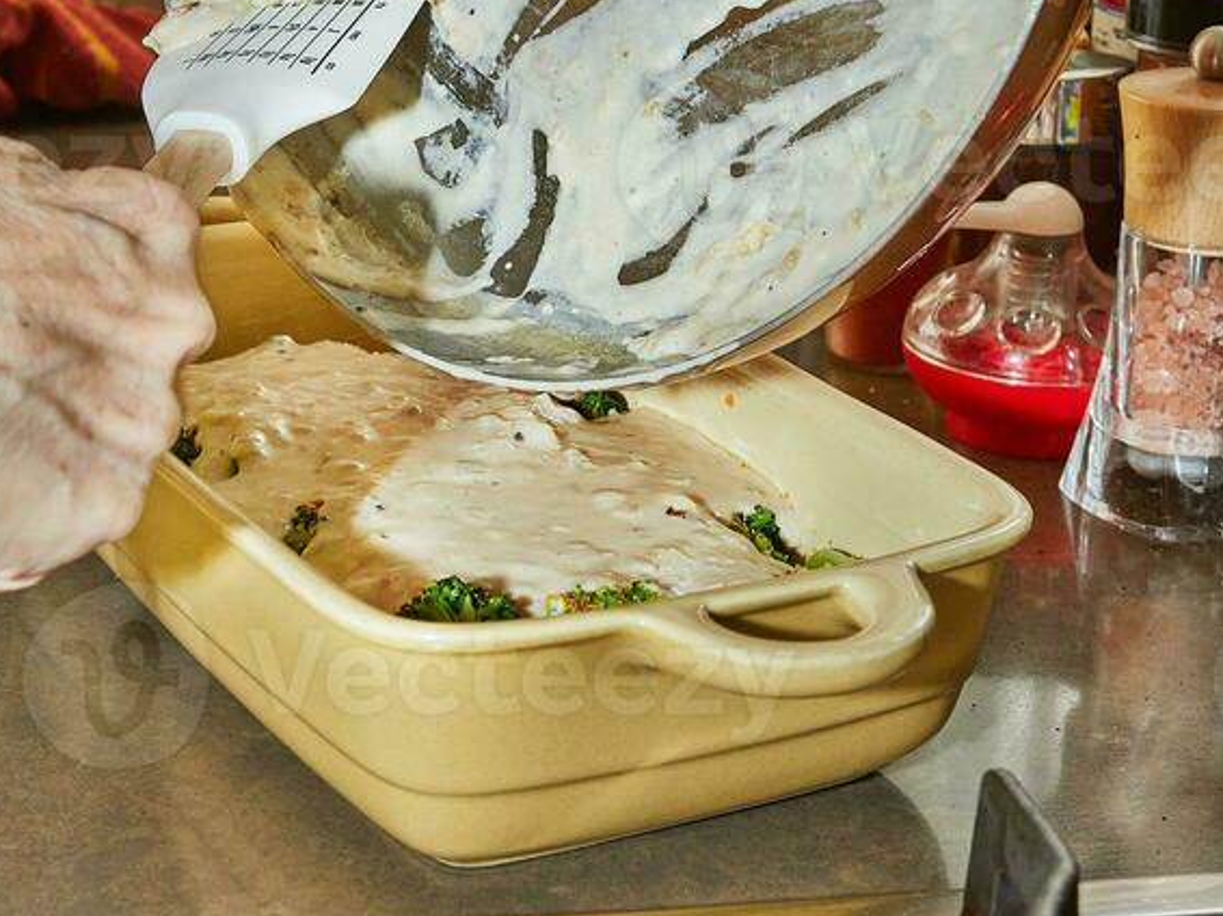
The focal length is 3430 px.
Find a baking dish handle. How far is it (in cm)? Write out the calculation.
Pixel: (809, 659)
Edges: (649, 647), (932, 621)
Size in the image = sqrt((932 - 649)^2 + (647 - 621)^2) = 284 px
Actual size ≈ 6.1 cm
Depth = focal length * actual size / size in the image = 3430 * 6.1 / 284 = 73.7 cm
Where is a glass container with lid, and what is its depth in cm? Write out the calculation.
Pixel: (1014, 327)
Edges: (990, 450), (1042, 182)
Size in the image = sqrt((1042 - 990)^2 + (450 - 182)^2) = 273 px
Actual size ≈ 7.7 cm
Depth = focal length * actual size / size in the image = 3430 * 7.7 / 273 = 96.7 cm
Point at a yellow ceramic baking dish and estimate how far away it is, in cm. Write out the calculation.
Pixel: (619, 670)
Edges: (113, 567), (982, 625)
Size in the image = sqrt((982 - 113)^2 + (625 - 567)^2) = 871 px
Actual size ≈ 19.2 cm
Depth = focal length * actual size / size in the image = 3430 * 19.2 / 871 = 75.6 cm
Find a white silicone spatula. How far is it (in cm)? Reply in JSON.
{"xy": [266, 81], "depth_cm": 75.4}
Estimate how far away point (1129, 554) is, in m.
0.91
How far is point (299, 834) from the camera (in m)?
0.77
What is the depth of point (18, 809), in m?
0.77
